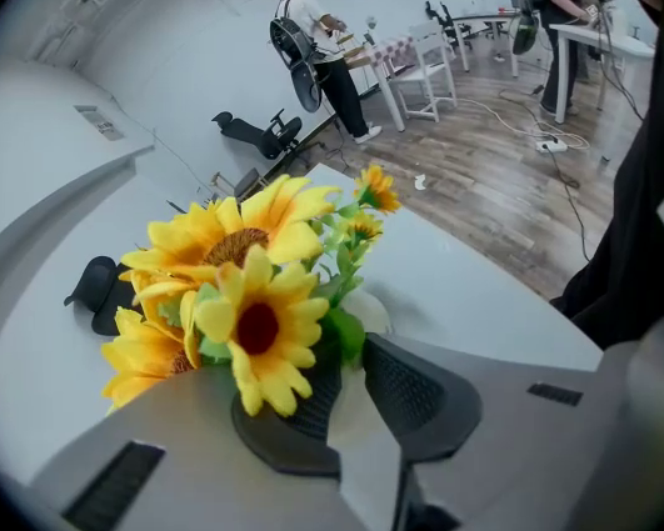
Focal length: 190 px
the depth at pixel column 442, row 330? 0.13 metres
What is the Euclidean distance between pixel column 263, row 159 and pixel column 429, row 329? 2.72 metres
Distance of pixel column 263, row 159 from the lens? 2.21 metres
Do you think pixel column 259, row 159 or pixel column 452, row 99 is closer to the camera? pixel column 452, row 99
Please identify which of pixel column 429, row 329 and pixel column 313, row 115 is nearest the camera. pixel column 429, row 329
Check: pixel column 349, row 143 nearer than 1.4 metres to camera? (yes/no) no
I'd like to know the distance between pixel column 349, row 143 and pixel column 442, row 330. 2.18 metres
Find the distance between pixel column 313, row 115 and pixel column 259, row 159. 0.95 metres
